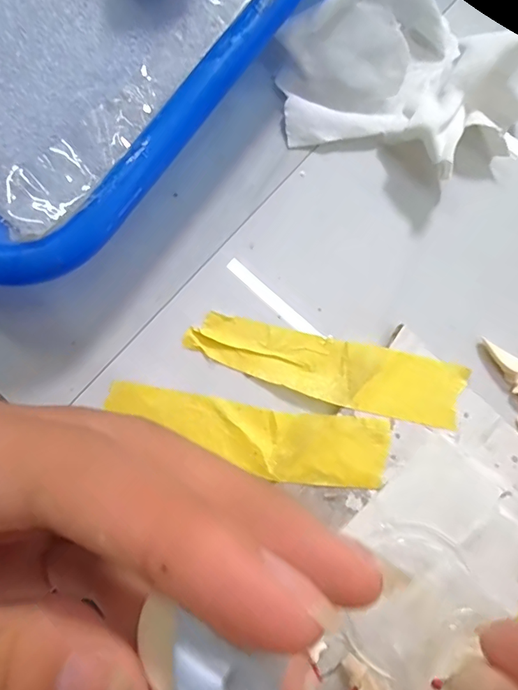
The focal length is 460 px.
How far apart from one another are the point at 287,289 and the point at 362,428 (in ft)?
0.15

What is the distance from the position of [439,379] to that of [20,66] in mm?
166

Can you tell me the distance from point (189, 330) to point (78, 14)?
0.372 ft

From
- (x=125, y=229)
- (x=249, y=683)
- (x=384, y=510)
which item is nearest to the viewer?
(x=249, y=683)

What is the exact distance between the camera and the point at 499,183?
157mm

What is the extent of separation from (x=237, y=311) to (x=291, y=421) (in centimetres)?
3.7

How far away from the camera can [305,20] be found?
135 millimetres

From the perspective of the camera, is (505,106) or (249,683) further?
(505,106)

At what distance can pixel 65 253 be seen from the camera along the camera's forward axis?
0.368 ft

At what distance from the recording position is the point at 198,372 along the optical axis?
0.467 ft

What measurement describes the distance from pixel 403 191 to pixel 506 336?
5.7 centimetres

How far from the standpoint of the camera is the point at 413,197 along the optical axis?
0.15 meters

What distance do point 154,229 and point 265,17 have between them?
69 mm

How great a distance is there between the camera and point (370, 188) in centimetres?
15.3

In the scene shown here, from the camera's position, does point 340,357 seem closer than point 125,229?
No

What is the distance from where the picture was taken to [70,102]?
133 mm

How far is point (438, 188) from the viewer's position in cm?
15.4

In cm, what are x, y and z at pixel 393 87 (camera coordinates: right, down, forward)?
(4.6, -9.0, 15.2)

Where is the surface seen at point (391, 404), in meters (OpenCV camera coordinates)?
(0.039, 0.017, 0.144)

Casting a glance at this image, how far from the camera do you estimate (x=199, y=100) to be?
0.391 feet

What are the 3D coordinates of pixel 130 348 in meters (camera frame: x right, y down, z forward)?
(-0.041, 0.001, 0.141)

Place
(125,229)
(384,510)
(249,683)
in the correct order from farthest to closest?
1. (384,510)
2. (125,229)
3. (249,683)

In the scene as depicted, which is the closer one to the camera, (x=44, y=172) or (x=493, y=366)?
(x=44, y=172)
